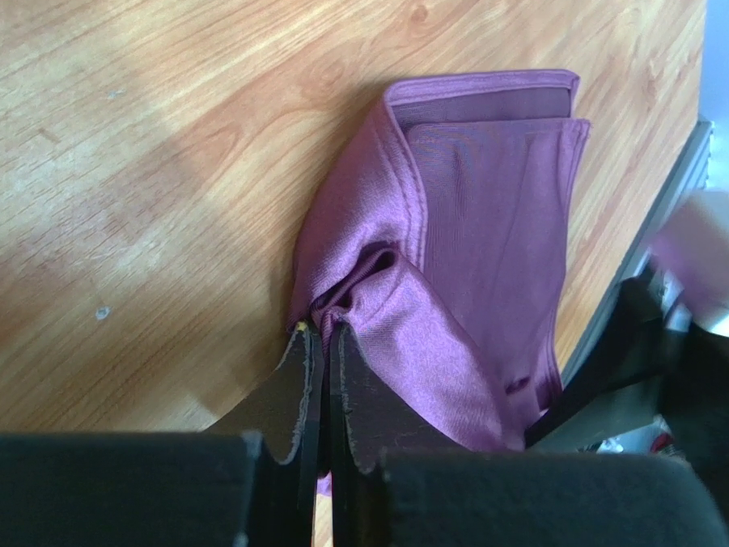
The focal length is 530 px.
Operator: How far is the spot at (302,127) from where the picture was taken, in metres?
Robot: 0.141
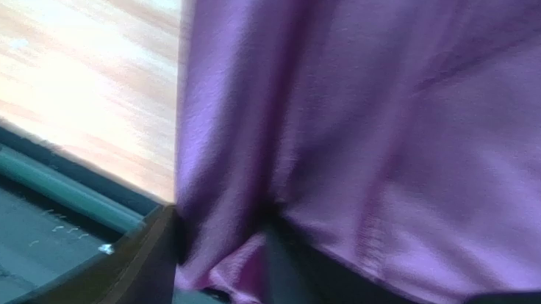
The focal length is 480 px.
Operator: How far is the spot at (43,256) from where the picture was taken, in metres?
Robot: 0.196
